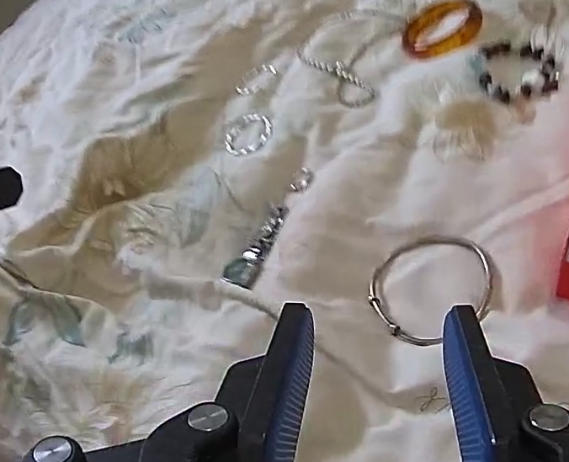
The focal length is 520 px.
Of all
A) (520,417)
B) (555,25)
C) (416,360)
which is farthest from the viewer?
(555,25)

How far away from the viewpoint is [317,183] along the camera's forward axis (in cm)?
34.3

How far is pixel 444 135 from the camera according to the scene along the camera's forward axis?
0.33 metres

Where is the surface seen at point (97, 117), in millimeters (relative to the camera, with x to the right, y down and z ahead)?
(-183, -104, 469)

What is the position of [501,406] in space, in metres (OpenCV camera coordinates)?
(0.035, 0.030, 0.079)

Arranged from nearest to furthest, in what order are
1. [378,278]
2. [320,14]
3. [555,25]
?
[378,278] < [555,25] < [320,14]

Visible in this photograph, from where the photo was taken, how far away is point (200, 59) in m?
0.46

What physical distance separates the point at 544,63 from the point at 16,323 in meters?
0.43

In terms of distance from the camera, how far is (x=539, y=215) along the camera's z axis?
0.27 m

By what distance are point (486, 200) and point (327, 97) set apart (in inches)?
6.50

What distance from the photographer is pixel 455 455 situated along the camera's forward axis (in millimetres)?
206

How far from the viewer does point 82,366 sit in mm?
298

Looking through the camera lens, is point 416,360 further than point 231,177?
No

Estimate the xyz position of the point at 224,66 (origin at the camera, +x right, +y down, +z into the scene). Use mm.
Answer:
(-59, -150, 464)

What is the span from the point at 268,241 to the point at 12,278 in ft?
0.64

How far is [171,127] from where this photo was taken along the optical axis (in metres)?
0.42

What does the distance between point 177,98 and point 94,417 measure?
11.05 inches

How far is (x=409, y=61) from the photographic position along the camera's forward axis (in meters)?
0.40

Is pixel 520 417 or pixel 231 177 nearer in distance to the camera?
pixel 520 417

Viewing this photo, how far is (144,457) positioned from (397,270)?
23.1 centimetres

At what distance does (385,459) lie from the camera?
0.726 feet

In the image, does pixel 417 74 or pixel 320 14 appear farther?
pixel 320 14

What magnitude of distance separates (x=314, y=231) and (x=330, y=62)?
0.18 m
